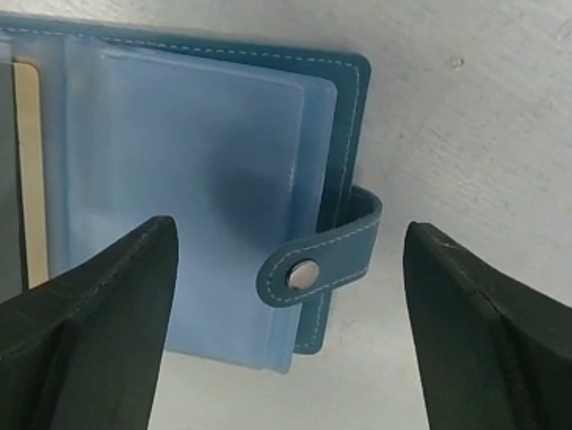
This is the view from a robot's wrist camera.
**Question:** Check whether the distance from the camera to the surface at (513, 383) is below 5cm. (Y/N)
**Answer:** N

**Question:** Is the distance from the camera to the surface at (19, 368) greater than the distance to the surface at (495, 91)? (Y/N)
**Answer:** N

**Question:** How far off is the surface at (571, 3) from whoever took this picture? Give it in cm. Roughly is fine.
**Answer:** 17cm

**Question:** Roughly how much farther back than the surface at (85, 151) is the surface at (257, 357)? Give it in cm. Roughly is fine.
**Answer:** 4cm

